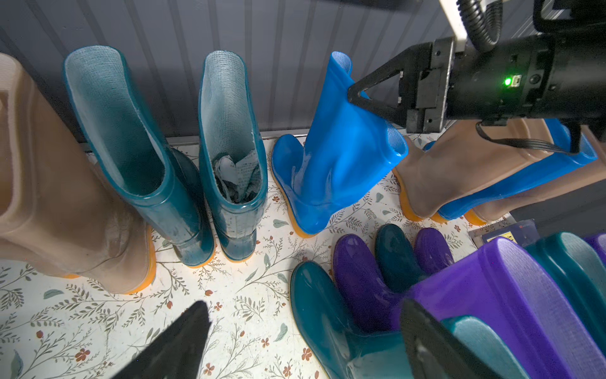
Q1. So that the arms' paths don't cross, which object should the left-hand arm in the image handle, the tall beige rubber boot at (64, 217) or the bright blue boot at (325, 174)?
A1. the tall beige rubber boot

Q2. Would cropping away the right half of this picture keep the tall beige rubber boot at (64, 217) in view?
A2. yes

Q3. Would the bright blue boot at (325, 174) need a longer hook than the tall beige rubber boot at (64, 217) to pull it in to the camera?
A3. yes

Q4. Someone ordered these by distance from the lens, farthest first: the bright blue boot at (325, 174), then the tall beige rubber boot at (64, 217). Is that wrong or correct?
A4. correct

